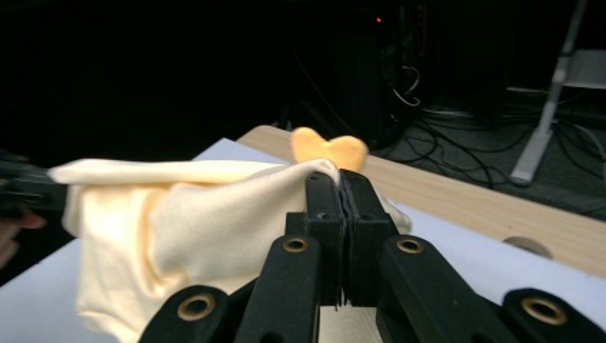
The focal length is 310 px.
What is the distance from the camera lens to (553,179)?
1.255 metres

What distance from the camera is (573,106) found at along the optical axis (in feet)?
4.855

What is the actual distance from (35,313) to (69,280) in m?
0.049

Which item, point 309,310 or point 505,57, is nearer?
point 309,310

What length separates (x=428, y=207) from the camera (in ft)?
1.390

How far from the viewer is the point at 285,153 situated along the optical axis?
59.6cm

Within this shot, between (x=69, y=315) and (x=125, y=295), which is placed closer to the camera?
(x=125, y=295)

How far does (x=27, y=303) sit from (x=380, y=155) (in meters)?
1.434

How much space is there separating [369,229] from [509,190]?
145.0 centimetres

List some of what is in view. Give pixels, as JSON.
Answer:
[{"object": "orange heart", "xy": [329, 150]}]

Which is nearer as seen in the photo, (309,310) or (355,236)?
(309,310)

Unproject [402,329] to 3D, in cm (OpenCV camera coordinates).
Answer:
(2.1, 3.3, 6.4)

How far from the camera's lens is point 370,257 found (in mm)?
75

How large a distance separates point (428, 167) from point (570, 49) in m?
0.689

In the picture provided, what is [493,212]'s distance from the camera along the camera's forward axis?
1.295 ft

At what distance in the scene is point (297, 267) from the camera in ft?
0.204

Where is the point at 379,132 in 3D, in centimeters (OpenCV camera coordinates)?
(38.4, -19.5, 155.0)

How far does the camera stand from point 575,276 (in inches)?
11.54
